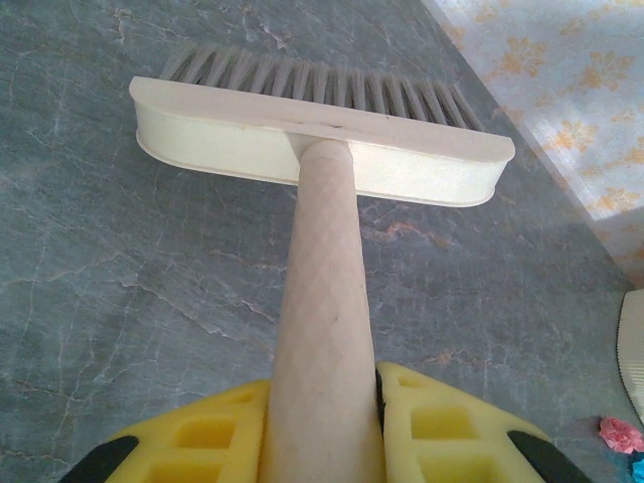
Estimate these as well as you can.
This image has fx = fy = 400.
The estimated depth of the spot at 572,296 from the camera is 51 cm.
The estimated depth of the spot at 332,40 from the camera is 32 cm.
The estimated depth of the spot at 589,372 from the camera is 49 cm.
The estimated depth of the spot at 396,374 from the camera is 8 cm.
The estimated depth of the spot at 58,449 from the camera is 16 cm.
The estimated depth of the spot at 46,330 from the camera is 17 cm.
